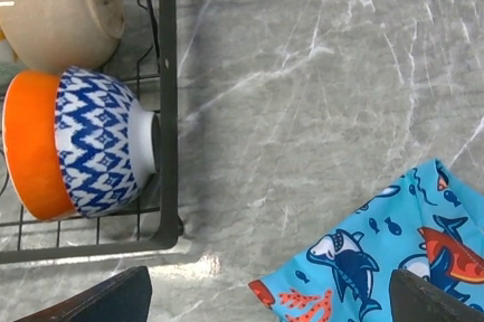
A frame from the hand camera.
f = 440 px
Hey, how wide's the blue-and-white patterned bowl in meters?

0.065 metres

Determine the length of the blue-and-white patterned bowl. Use meters.

0.103 metres

